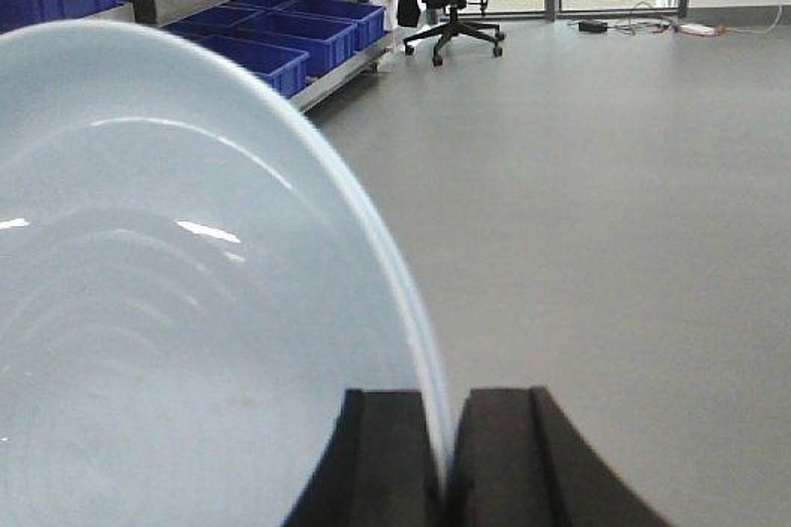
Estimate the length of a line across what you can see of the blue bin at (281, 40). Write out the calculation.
Physical span ~ 51.9 cm
Opposite edges: (240, 35), (351, 51)
Span in the image = sqrt((351 - 240)**2 + (51 - 35)**2) = 112 px
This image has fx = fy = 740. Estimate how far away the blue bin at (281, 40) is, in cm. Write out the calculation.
Distance from the camera = focal length * physical span / span in the image = 740 * 51.9 / 112 = 342.9 cm
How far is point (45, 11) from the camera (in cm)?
192.9
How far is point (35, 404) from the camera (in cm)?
18.1
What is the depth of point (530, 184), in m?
2.609
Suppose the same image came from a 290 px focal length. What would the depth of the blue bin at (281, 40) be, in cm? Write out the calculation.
Distance from the camera = focal length * physical span / span in the image = 290 * 51.9 / 112 = 134.4 cm
